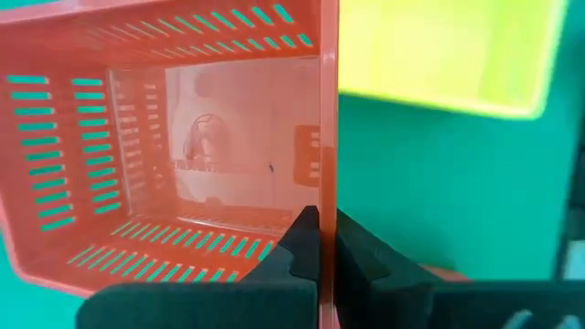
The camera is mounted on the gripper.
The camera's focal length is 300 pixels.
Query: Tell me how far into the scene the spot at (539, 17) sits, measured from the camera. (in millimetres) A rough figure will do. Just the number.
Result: 206
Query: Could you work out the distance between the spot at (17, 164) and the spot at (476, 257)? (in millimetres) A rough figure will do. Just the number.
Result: 351
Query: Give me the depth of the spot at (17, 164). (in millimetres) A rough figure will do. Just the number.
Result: 132
